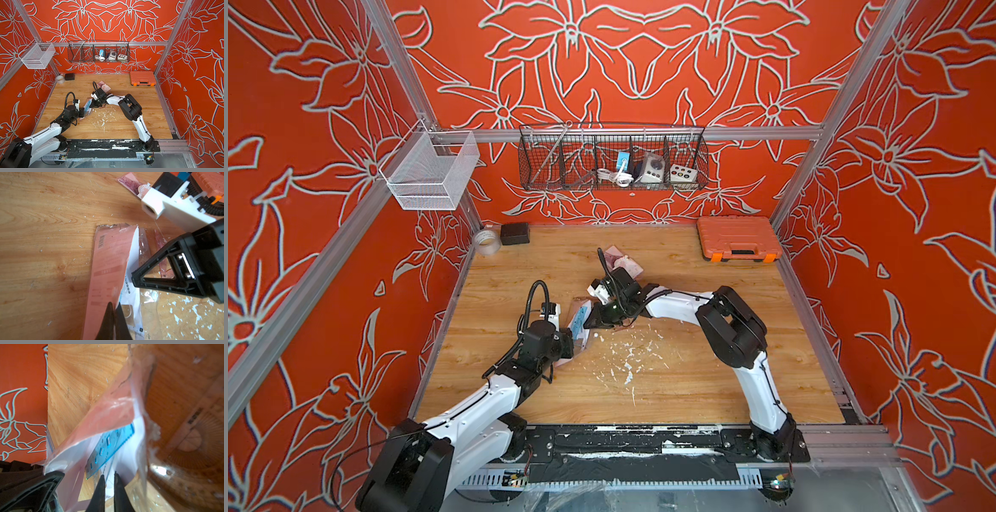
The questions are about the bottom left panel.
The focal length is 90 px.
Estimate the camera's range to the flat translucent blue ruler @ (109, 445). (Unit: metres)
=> About 0.105 m
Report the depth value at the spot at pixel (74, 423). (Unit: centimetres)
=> About 21.6 cm
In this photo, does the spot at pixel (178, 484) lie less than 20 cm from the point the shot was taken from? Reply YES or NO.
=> YES
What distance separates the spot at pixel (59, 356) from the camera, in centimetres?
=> About 24.6 cm
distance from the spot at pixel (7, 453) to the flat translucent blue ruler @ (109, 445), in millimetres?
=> About 654 mm
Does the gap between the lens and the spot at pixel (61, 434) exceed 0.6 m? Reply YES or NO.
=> NO
